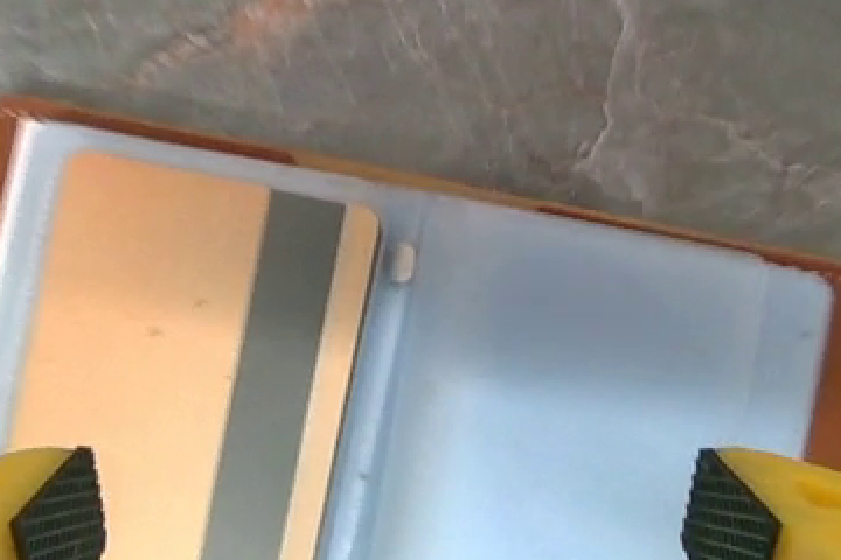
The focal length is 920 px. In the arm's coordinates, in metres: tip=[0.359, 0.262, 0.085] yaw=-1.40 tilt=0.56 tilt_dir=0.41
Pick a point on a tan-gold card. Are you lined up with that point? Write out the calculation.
Tan-gold card: at (202, 299)
Where the gripper would land: (443, 393)
Gap right in the image ≈ -0.040 m
Gap up in the image ≈ 0.015 m
Image right, in the arm's axes = (cos(yaw), sin(yaw)) = (cos(-1.40), sin(-1.40)) = (0.170, -0.985)
Image up, in the arm's axes = (-sin(yaw), cos(yaw)) = (0.985, 0.170)
Move = gap right · image right + gap up · image up = -0.040 · (0.170, -0.985) + 0.015 · (0.985, 0.170) = (0.008, 0.042) m
Goal = tip + move = (0.359, 0.262) + (0.008, 0.042) = (0.367, 0.304) m
Distance to move = √(0.008² + 0.042²) = 0.043 m
Lined up (within 0.02 m)? 0.043 ≥ 0.02, so no
